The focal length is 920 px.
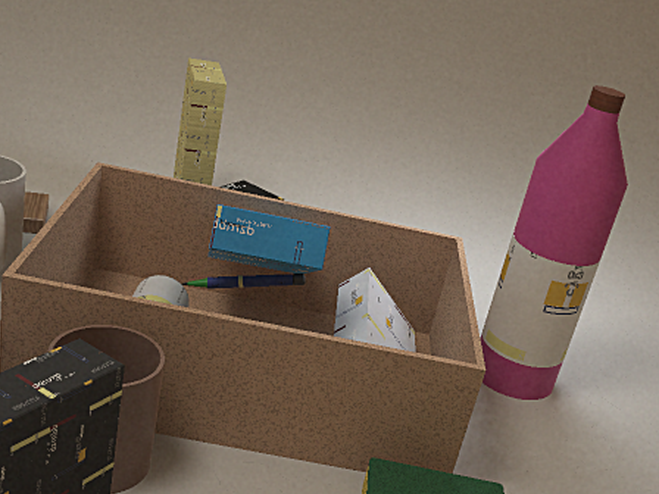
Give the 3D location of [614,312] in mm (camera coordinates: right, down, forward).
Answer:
(360, 83, 1155)

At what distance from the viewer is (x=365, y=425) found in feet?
2.47

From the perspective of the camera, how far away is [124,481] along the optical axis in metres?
0.69

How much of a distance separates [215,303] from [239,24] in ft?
4.34

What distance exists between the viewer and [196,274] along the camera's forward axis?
3.241 feet

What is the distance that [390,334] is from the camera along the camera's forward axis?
866mm

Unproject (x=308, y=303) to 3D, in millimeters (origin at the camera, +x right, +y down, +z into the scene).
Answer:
(-23, 61, 995)

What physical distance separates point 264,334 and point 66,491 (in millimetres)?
229

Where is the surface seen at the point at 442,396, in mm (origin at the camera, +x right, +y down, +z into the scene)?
(90, 120, 736)

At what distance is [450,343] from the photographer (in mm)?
863

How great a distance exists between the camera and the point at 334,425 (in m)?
0.75

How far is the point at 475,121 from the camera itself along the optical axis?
1.83m

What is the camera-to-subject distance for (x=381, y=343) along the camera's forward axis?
2.710 feet

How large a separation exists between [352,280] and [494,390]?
18.4 cm

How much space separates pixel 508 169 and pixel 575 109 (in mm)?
583

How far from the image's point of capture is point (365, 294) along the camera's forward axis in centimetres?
87.3

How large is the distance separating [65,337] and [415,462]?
299 millimetres

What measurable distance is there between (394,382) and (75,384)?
302 mm
